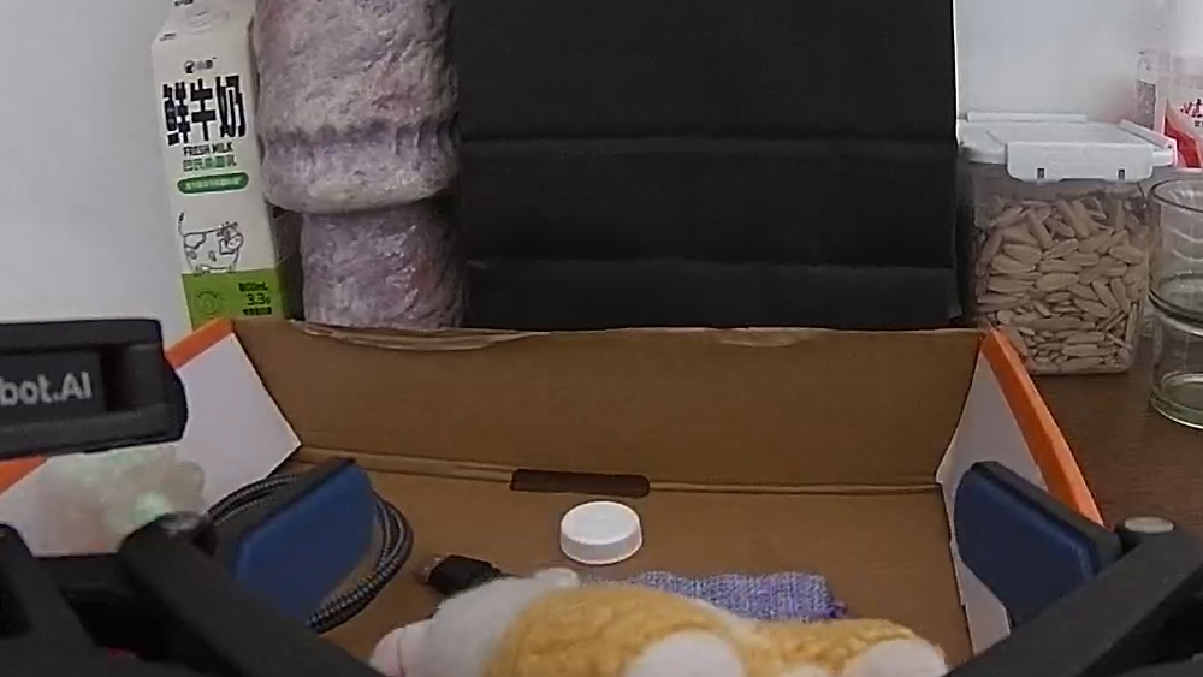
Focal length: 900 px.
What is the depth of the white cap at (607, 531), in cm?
32.5
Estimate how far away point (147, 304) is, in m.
0.660
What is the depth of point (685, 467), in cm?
34.6
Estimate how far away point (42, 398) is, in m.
0.103
